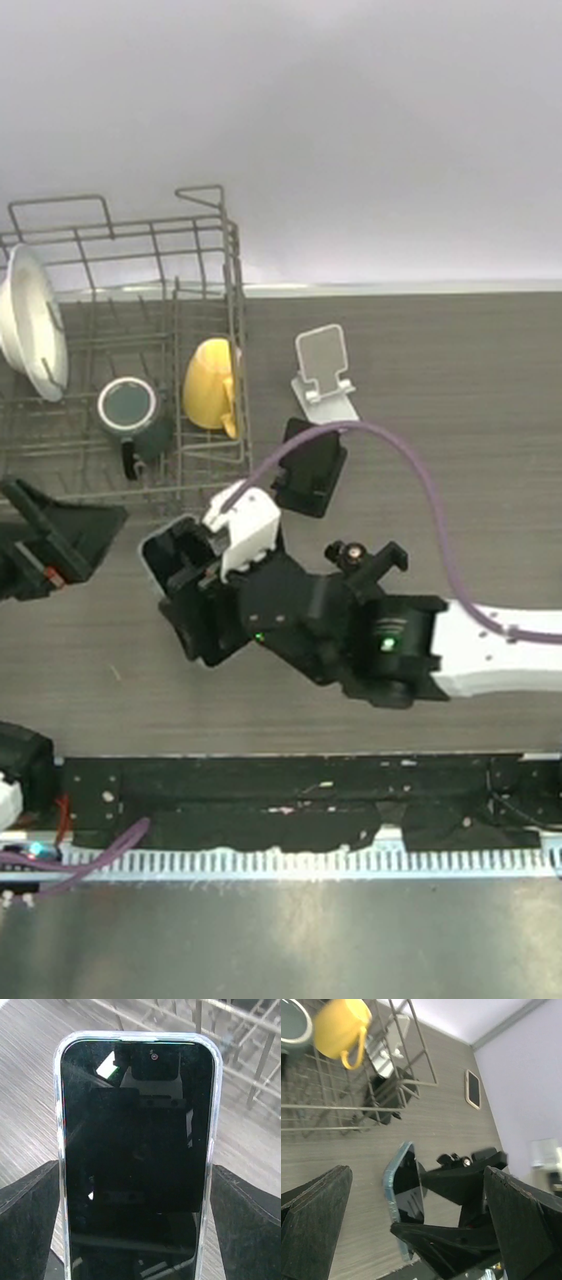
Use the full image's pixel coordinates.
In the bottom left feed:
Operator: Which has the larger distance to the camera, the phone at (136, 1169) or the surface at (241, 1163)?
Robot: surface at (241, 1163)
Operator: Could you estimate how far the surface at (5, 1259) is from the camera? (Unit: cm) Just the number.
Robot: 8.9
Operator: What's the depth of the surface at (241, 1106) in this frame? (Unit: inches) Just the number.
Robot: 13.6
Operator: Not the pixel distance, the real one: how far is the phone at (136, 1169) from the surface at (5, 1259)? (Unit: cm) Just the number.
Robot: 6.8
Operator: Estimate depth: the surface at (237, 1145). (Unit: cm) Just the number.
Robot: 33.1
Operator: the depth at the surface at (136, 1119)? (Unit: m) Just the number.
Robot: 0.133
